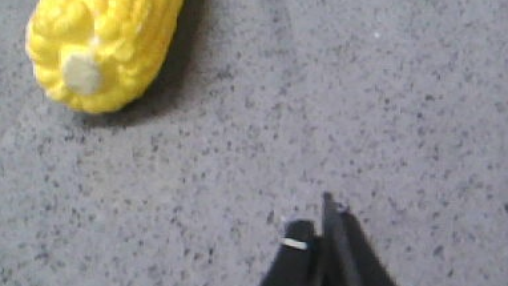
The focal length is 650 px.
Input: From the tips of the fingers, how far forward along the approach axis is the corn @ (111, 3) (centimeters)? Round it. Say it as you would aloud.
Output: Thirteen centimetres.
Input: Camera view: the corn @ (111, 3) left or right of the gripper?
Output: Left.
